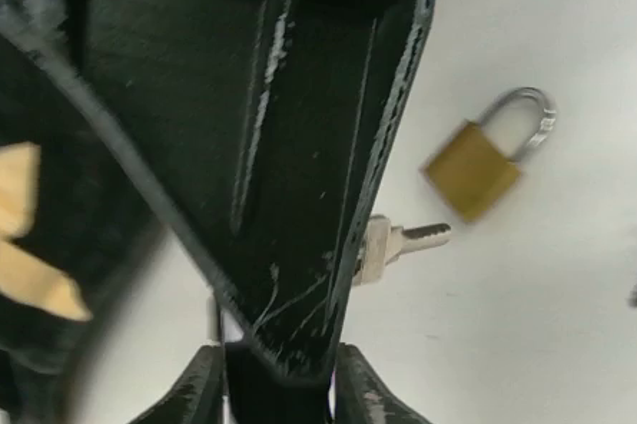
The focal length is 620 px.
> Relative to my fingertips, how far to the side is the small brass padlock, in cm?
8.1 cm to the right
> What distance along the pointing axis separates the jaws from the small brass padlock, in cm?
~12.4 cm
